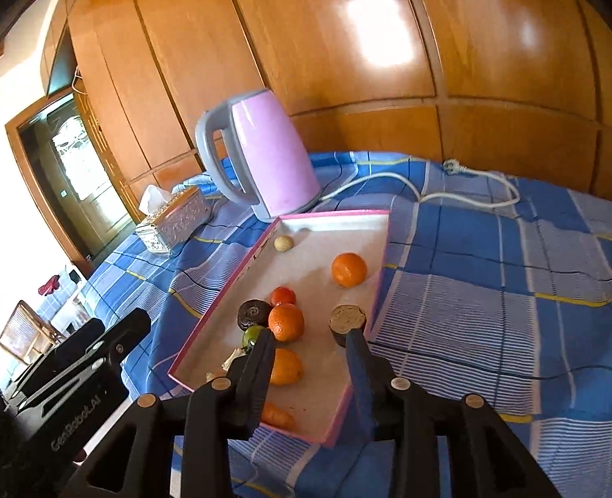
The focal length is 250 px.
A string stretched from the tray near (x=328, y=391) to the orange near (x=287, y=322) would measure 7.7 centimeters.
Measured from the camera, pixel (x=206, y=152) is 35.3 centimeters away.
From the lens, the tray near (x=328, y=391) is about 19.7 centimeters away.
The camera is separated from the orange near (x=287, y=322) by 23.7 centimeters.
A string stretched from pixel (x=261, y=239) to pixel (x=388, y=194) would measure 21.9 centimeters.
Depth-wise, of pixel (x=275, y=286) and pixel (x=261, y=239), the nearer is pixel (x=275, y=286).
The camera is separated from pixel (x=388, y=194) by 40.1 centimeters.
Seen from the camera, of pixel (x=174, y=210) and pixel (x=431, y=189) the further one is pixel (x=174, y=210).
